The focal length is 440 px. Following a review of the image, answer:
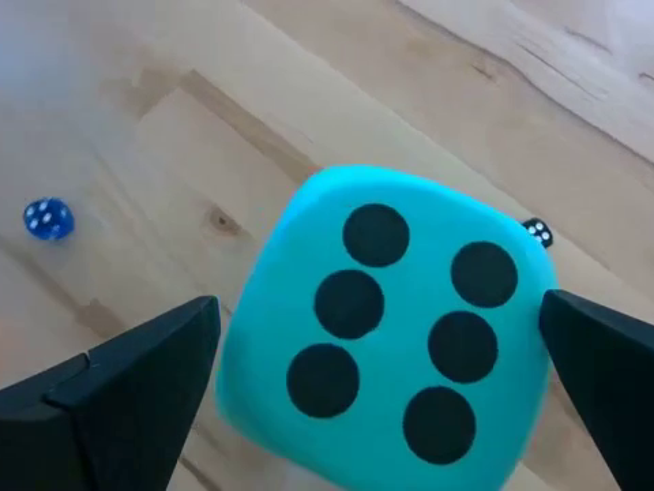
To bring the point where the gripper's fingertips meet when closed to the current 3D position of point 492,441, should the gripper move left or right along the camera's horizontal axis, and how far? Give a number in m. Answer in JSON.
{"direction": "right", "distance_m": 0.022}

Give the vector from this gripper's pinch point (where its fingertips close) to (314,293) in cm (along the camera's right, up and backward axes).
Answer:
(-1.9, 0.6, 0.0)

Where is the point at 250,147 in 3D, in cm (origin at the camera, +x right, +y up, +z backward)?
(-3.6, 4.6, -21.1)

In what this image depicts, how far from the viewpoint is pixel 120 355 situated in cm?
7.5

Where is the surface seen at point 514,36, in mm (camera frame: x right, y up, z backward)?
(94, 105, -216)

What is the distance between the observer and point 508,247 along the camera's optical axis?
10.9 centimetres

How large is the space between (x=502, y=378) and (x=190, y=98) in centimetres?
19.0

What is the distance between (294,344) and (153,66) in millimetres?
183

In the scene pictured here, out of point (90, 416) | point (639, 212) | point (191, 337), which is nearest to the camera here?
point (90, 416)

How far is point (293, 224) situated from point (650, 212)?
0.17 m

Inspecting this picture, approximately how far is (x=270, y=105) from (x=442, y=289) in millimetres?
145

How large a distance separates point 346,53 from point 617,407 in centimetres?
19.3

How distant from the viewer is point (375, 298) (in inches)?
4.23

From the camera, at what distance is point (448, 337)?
10.5 centimetres

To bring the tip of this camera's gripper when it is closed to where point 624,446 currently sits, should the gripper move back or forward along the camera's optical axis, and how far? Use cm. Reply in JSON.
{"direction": "back", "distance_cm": 3.0}

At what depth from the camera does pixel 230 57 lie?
0.22 meters

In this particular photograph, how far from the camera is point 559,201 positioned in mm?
195

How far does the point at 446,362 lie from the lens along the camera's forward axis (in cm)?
10.3

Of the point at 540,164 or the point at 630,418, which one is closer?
the point at 630,418

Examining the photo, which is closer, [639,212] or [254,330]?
[254,330]

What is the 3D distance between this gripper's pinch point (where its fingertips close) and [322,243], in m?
0.03

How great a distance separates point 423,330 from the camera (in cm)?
10.5

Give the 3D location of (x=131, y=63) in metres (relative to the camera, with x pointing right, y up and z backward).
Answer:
(-0.098, 0.092, -0.227)

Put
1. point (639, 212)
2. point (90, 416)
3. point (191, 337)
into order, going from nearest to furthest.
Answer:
point (90, 416) → point (191, 337) → point (639, 212)

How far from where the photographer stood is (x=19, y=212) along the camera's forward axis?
0.21 m

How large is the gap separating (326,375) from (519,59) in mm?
189
